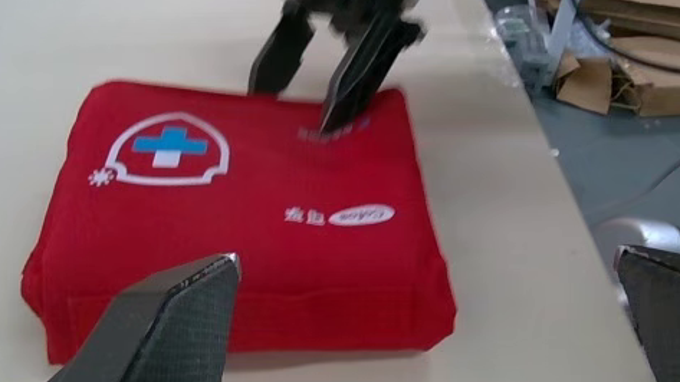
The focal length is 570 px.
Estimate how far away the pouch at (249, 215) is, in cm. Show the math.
Physical size ~ 16.8 cm
Edge pixels: (42, 224), (429, 209)
Size in pixels = sqrt((429 - 42)**2 + (224 - 209)**2) = 387 px
Depth = focal length * physical size / size in pixels = 570 * 16.8 / 387 = 24.7 cm
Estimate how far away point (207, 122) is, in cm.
28.9
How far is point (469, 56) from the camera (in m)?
0.432
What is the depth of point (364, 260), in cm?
23.7
